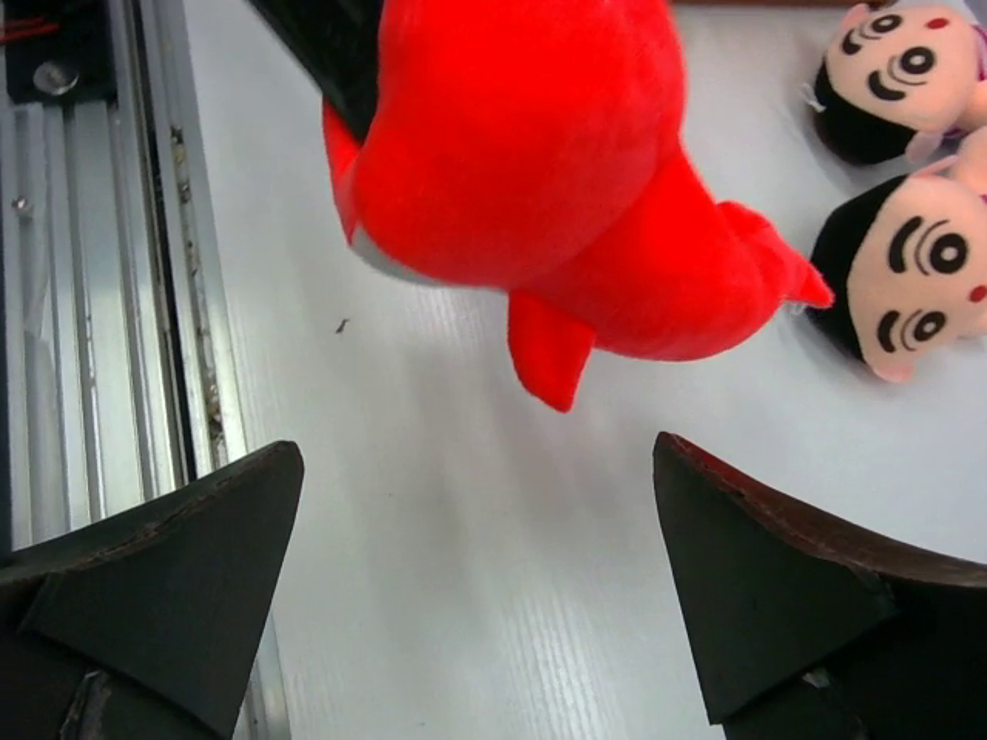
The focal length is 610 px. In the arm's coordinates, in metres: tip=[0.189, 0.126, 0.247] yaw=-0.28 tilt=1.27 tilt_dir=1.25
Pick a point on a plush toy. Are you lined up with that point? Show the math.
Plush toy: at (518, 165)
Where the gripper would land if lowered vertically: (442, 556)
Gap right in the picture ≈ 0.009 m
Gap up in the picture ≈ 0.072 m
Picture right, in the arm's axes = (cos(yaw), sin(yaw)) = (cos(-0.28), sin(-0.28)) = (0.961, -0.276)
Picture up, in the arm's axes = (-sin(yaw), cos(yaw)) = (0.276, 0.961)
Move = gap right * picture right + gap up * picture up = 0.009 * (0.961, -0.276) + 0.072 * (0.276, 0.961) = (0.029, 0.067) m
Target = tip + move = (0.189, 0.126) + (0.029, 0.067) = (0.218, 0.193) m
Length of the move = sqrt(0.029^2 + 0.067^2) = 0.073 m
Lined up (within 0.02 m)? 0.073 >= 0.02, so no
